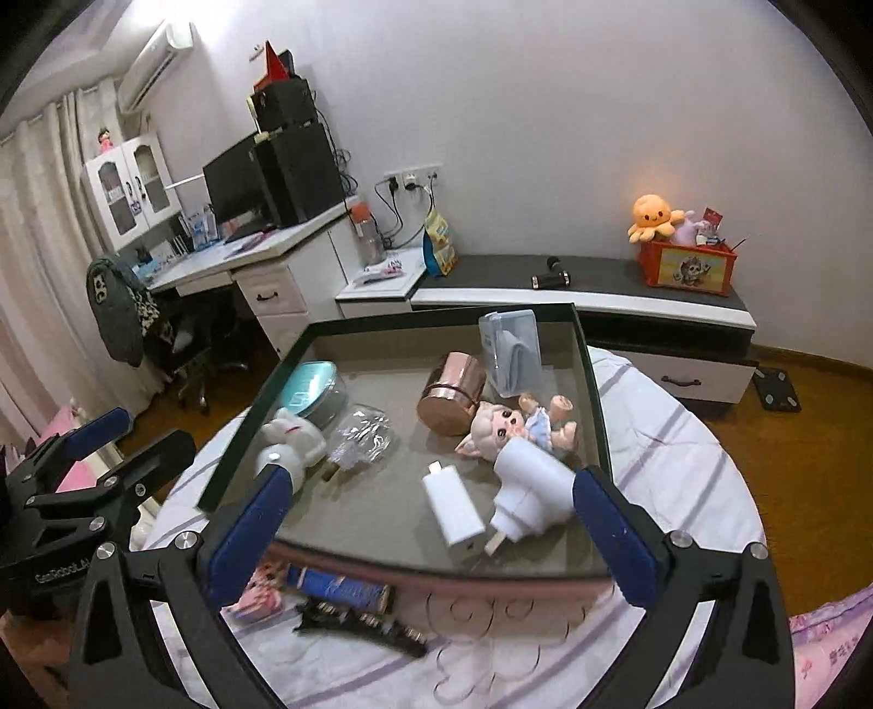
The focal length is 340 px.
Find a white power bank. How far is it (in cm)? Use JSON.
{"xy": [462, 528], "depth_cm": 17.4}
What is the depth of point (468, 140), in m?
0.997
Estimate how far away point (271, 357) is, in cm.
184.6
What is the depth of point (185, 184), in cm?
152.1
